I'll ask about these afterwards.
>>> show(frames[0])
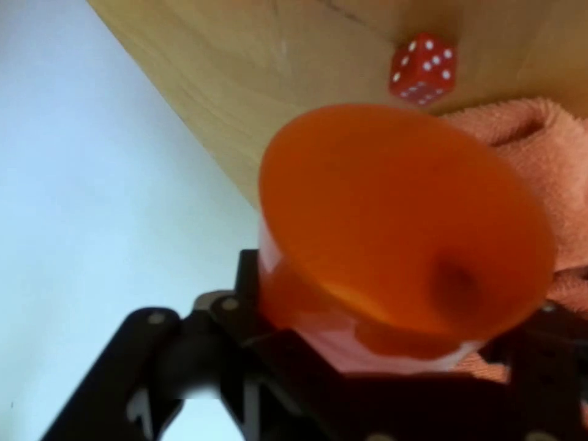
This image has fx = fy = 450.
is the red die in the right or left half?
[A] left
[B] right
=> B
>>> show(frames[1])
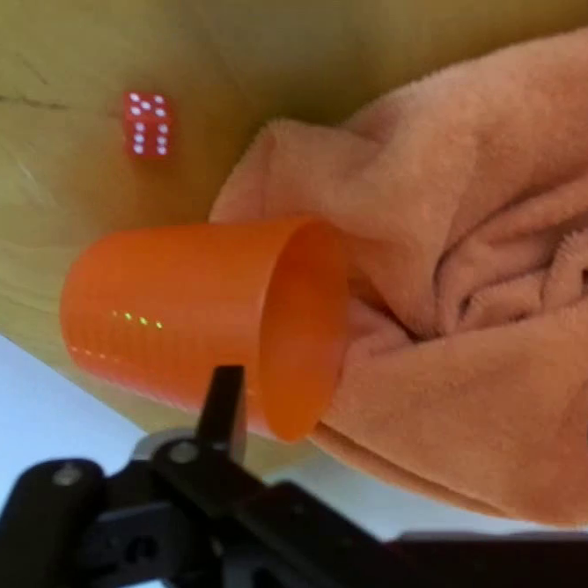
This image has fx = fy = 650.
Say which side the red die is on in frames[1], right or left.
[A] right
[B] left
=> B
